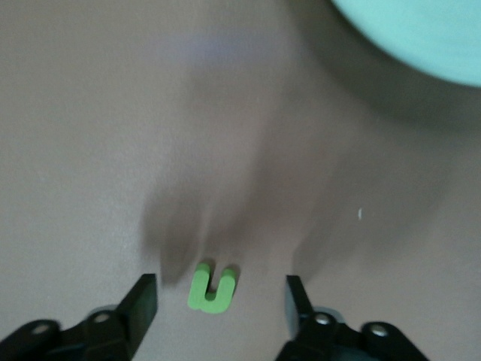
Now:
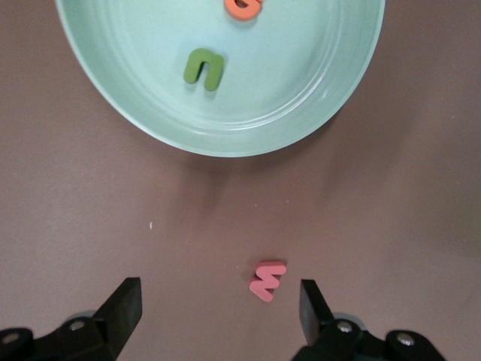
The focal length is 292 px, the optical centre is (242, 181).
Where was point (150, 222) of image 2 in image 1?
[360, 210]
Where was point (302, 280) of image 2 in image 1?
on the gripper
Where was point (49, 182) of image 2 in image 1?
[224, 159]
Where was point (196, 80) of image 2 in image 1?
out of view
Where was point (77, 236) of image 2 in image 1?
[260, 235]
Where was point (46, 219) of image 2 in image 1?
[220, 212]
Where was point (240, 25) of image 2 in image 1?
out of view
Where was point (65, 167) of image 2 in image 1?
[245, 136]
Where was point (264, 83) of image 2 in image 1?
out of view
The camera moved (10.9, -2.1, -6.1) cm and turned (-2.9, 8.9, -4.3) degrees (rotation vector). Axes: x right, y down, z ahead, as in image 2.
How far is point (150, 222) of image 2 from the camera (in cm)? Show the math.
In image 1: (360, 210)
Lens distortion: small
Corrected for the turn = (360, 210) rotated by (2.9, -8.9, 4.3) degrees = (308, 201)
Shift in x = 308 - 150 = 158 px
Pixels from centre = 308 - 242 = 66 px
Depth = (focal length * move right - pixels from centre * move ahead) / shift = (292 * 10.9 - 66 * (-6.1)) / 158 = (3182.8 - (-402.6)) / 158 = 3585.4 / 158 = 22.7 cm
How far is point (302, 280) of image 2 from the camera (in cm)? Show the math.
In image 1: it moves with the camera, so can't triangulate
Depth ~ 14.5 cm
